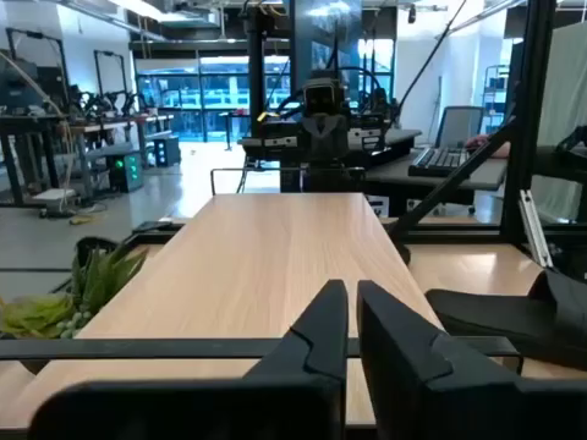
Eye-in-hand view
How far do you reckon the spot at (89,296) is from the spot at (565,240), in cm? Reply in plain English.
The distance of the spot at (89,296) from the spot at (565,240) is about 79.6 centimetres.

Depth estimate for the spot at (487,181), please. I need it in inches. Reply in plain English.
The camera sees the spot at (487,181) at a depth of 36.4 inches.

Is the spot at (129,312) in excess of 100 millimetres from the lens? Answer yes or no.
Yes.

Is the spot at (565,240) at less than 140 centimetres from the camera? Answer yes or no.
Yes.

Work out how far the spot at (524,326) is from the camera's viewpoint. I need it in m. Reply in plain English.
The spot at (524,326) appears at a camera distance of 0.420 metres.

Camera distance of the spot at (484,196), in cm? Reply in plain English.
The camera sees the spot at (484,196) at a depth of 100.1 centimetres.

